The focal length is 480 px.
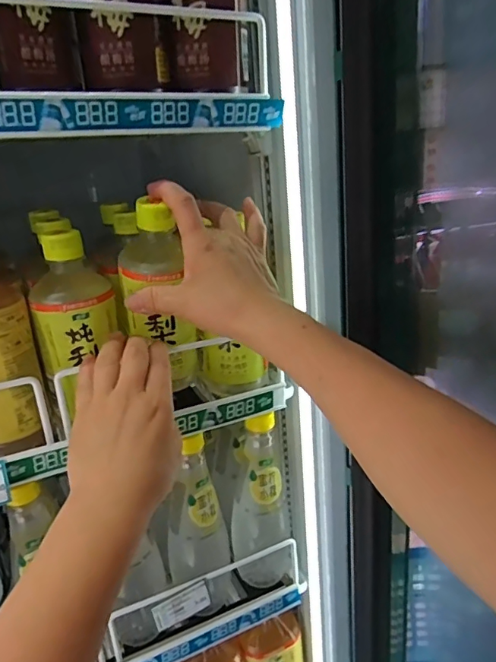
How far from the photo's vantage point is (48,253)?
384mm

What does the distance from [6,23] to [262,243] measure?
235 mm

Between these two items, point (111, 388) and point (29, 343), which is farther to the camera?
point (29, 343)

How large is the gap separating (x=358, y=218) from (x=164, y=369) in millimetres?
188

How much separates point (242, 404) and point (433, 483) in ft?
0.733

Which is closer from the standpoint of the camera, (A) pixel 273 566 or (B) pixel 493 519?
(B) pixel 493 519

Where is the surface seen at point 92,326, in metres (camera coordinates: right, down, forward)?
(-0.127, -0.004, 0.390)

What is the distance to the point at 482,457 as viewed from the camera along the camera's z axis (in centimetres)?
26.2

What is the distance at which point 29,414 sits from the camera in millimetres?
390

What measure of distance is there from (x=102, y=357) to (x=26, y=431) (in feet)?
0.313

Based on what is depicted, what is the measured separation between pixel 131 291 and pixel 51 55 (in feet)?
0.576

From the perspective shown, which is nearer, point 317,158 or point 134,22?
point 134,22

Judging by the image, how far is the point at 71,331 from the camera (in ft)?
1.263

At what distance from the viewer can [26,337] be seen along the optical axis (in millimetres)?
384

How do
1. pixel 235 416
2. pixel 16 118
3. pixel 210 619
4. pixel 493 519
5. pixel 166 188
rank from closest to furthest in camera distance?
1. pixel 493 519
2. pixel 16 118
3. pixel 166 188
4. pixel 235 416
5. pixel 210 619

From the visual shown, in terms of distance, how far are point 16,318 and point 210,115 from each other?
22.2cm

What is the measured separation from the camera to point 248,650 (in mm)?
578

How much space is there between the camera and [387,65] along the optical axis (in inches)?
13.03

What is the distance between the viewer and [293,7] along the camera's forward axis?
15.41 inches

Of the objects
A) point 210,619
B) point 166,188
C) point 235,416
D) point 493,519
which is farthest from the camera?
point 210,619

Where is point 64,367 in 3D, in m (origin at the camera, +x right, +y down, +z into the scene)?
(-0.151, 0.030, 0.395)

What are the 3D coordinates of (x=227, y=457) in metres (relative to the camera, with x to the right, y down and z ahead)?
(-0.025, 0.154, 0.578)

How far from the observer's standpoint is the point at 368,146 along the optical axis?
345 millimetres
